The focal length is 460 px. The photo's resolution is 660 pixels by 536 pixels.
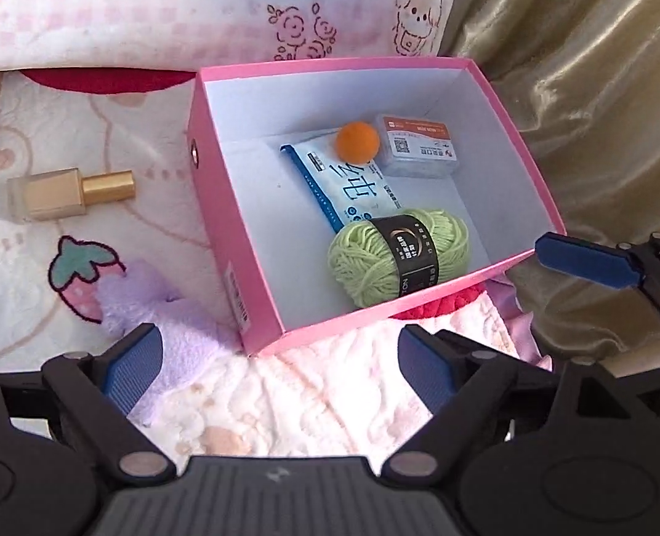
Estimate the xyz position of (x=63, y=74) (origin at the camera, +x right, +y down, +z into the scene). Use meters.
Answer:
(-0.255, -0.185, 0.362)

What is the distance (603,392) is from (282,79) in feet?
1.104

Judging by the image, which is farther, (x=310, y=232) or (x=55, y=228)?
(x=310, y=232)

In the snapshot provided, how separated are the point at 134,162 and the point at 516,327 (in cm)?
40.9

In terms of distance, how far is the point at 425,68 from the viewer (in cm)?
40.9

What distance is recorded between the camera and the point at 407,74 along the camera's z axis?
0.409 m

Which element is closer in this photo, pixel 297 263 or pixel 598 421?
pixel 598 421

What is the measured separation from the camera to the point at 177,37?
36.4cm

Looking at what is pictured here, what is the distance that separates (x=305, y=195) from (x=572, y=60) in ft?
1.540

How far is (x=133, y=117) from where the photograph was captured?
0.380 meters

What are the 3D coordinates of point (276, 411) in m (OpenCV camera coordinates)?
(-0.040, 0.113, 0.348)

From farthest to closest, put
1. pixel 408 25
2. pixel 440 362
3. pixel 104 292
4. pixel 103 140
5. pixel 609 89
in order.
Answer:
pixel 609 89 > pixel 408 25 > pixel 103 140 > pixel 104 292 > pixel 440 362

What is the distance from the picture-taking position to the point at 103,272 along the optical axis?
1.096 feet

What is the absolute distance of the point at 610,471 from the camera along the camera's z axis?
5.6cm

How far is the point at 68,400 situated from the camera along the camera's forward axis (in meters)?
0.073

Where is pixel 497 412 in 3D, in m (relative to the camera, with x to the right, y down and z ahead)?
(0.033, 0.028, 0.083)

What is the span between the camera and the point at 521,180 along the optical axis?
0.412 metres

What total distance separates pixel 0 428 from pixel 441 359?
100mm

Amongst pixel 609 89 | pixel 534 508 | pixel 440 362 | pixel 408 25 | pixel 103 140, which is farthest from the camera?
pixel 609 89

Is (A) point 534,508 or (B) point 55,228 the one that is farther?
(B) point 55,228

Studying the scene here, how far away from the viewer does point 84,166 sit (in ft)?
1.153

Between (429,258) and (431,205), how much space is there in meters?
0.130

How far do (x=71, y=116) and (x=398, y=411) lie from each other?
397 mm
